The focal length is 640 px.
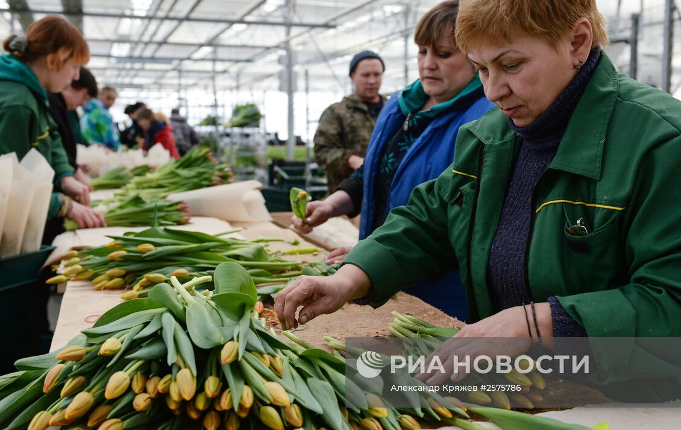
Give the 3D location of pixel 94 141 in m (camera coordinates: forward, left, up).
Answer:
(6.82, 2.62, 0.78)

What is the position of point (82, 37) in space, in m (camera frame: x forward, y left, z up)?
(3.00, 1.21, 0.83)

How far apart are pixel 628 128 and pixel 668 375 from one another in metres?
0.44

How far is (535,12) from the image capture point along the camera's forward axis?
3.78ft

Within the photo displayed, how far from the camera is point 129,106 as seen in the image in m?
8.91

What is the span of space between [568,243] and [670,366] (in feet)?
0.87

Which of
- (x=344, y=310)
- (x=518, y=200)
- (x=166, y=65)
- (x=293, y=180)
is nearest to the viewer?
(x=518, y=200)

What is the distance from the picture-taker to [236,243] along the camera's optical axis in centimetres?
222

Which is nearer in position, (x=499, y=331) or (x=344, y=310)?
(x=499, y=331)

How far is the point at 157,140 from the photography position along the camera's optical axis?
7629mm

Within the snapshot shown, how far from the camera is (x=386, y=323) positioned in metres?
1.65

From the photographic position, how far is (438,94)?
210cm

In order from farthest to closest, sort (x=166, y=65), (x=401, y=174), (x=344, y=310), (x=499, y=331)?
(x=166, y=65)
(x=401, y=174)
(x=344, y=310)
(x=499, y=331)

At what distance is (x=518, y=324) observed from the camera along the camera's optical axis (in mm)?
1095

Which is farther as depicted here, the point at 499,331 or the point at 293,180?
the point at 293,180

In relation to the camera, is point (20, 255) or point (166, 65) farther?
point (166, 65)

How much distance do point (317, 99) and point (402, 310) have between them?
3534cm

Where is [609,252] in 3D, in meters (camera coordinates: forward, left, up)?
(1.16, -0.49, -0.07)

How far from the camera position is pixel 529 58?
3.93 ft

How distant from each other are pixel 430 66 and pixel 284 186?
22.7 ft

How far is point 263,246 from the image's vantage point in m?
2.30

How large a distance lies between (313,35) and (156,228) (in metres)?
17.8

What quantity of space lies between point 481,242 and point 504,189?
0.41ft
